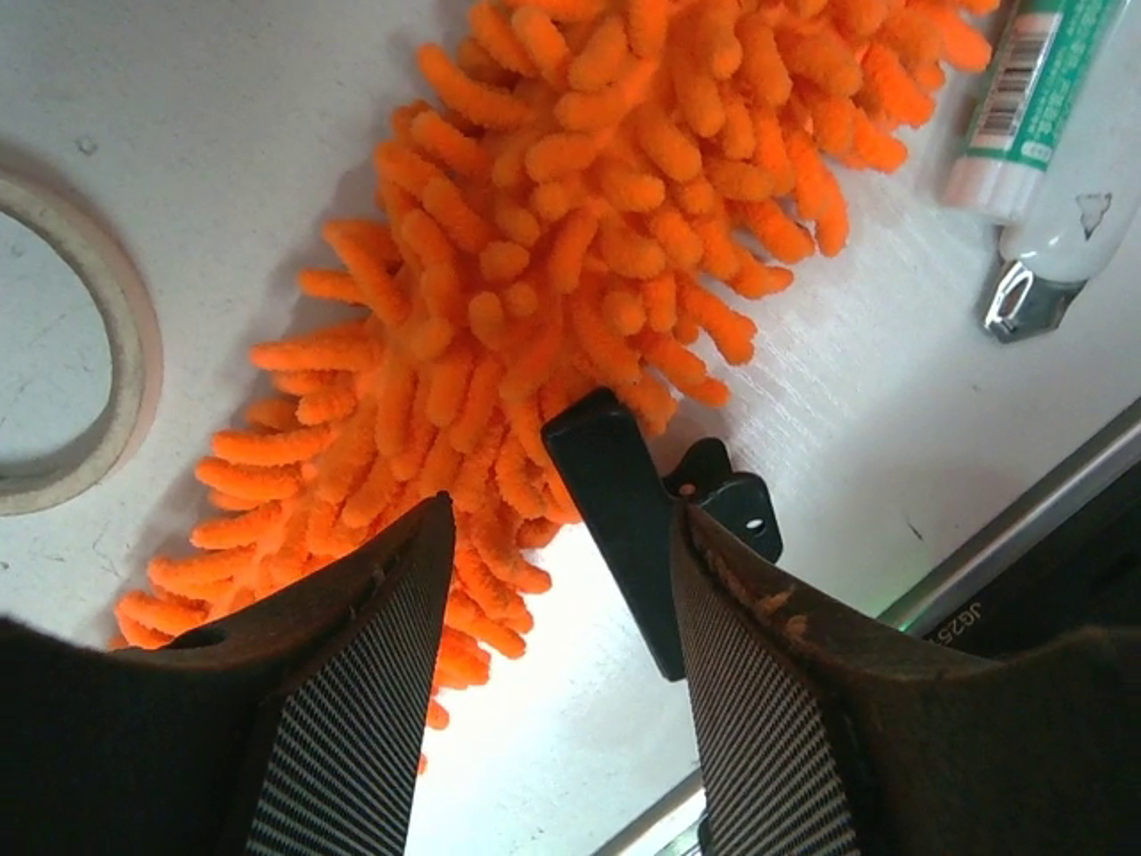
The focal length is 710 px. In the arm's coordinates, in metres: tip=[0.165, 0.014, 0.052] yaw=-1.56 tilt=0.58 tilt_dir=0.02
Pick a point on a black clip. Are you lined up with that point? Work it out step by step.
Black clip: at (596, 444)
Going straight down, the gripper lands at: (562, 494)
Gap right in the picture ≈ 0.007 m
Gap up in the picture ≈ 0.013 m
Picture right, in the arm's axes = (cos(yaw), sin(yaw)) = (cos(-1.56), sin(-1.56)) = (0.011, -1.000)
Picture up, in the arm's axes = (-sin(yaw), cos(yaw)) = (1.000, 0.011)
Move = gap right · picture right + gap up · picture up = 0.007 · (0.011, -1.000) + 0.013 · (1.000, 0.011) = (0.013, -0.007) m
Goal = tip + move = (0.165, 0.014) + (0.013, -0.007) = (0.178, 0.007) m
Length of the move = √(0.013² + (-0.007)²) = 0.015 m
Lined up (within 0.02 m)? 0.015 < 0.02, so yes
